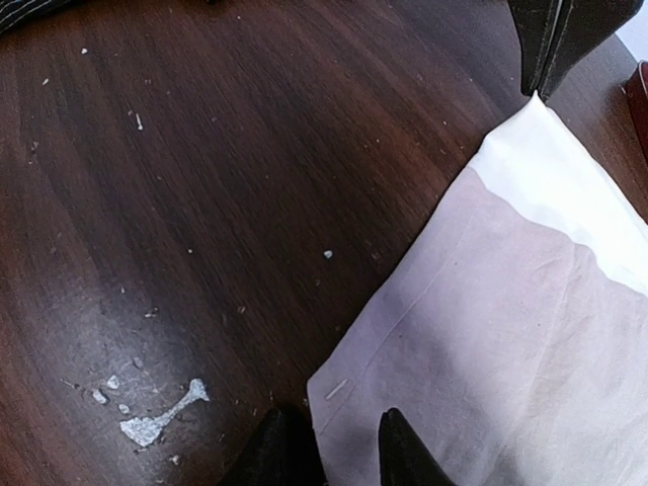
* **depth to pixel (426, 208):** 5.0 in
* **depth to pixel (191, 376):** 3.6 in
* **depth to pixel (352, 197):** 4.8 in
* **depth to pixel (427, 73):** 5.9 in
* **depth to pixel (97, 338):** 3.4 in
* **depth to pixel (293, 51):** 5.3 in
